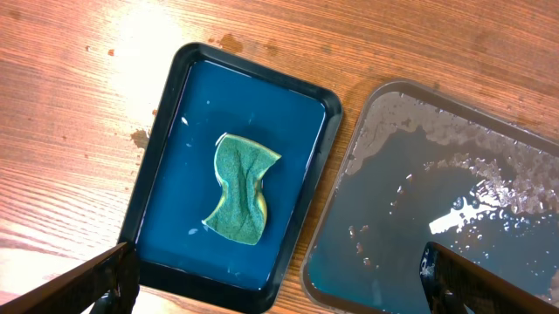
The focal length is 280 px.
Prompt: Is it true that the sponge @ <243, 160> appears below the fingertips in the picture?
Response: no

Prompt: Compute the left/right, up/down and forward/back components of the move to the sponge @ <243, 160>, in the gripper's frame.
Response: 40 mm left, 67 mm down and 208 mm forward

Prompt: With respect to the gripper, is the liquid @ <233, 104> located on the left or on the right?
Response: left

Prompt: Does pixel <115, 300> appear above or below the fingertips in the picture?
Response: below

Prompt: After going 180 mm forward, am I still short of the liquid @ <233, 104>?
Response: yes

